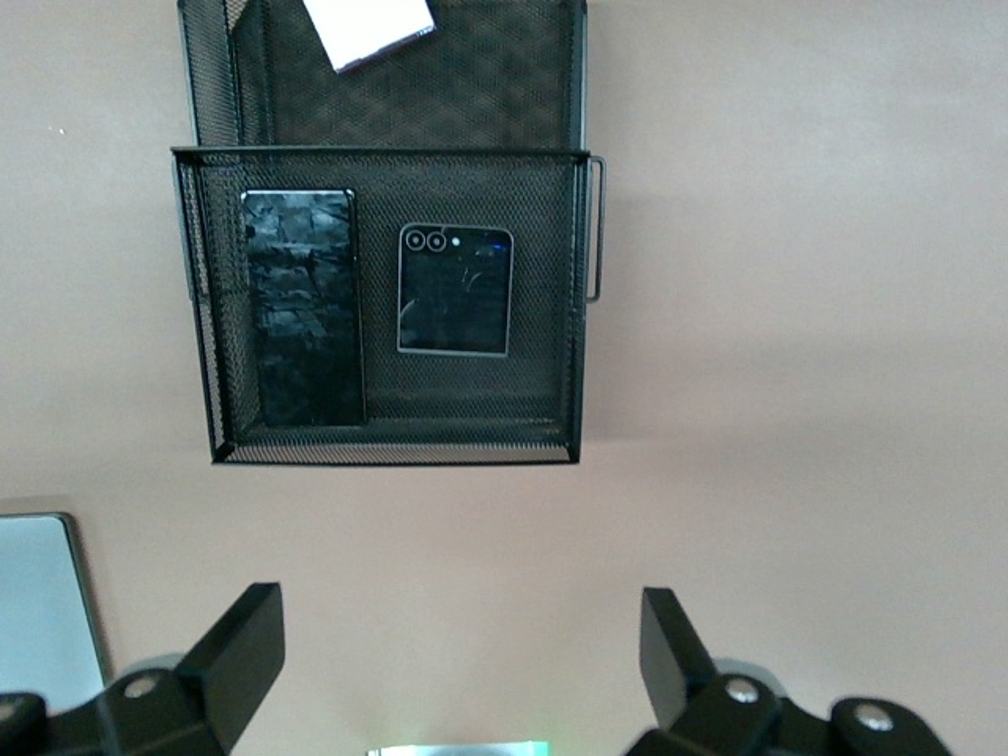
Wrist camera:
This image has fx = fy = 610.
* **depth of the phone @ 457,268:** 15.1 inches
* **required jaw opening for the phone @ 457,268:** 2.8 inches
